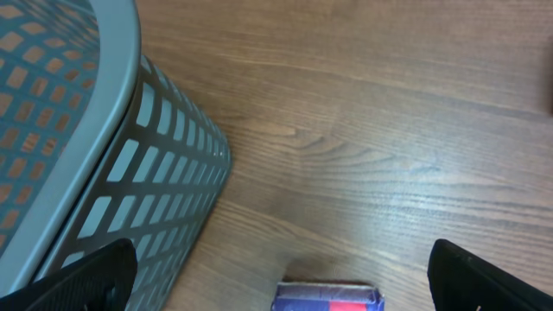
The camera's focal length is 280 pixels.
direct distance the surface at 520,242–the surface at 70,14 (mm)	541
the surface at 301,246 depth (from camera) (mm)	363
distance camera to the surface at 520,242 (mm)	315
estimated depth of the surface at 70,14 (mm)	278
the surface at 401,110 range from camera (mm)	365
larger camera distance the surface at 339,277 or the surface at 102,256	surface at 339,277
